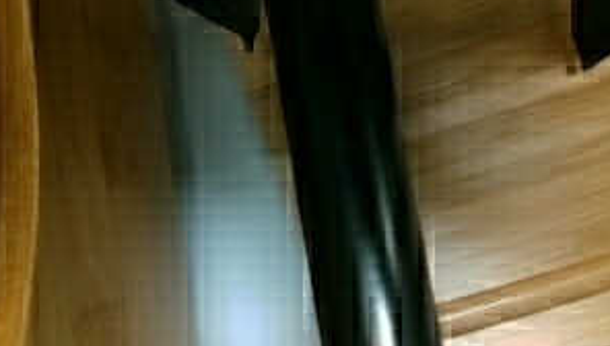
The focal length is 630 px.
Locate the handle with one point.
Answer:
[347,190]

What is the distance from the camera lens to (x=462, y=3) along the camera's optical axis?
18.6 cm

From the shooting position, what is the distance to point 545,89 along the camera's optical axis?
0.593 feet

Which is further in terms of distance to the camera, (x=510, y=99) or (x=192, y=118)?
(x=192, y=118)

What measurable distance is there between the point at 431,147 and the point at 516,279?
44mm

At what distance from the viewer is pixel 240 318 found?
7.80 inches

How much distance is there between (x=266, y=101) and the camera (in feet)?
0.664

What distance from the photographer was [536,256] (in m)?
0.179

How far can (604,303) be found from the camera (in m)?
0.179

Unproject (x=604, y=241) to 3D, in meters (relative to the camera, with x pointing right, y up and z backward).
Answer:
(0.083, -0.019, -0.179)

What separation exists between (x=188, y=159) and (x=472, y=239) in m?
0.091

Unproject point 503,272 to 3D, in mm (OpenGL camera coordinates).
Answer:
(56, -28, -180)

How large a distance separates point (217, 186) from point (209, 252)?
2.1cm

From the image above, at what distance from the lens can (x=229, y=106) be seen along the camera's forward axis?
20.4 cm

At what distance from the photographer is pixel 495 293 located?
0.590 ft

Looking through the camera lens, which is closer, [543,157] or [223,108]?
[543,157]

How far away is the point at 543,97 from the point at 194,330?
0.123m
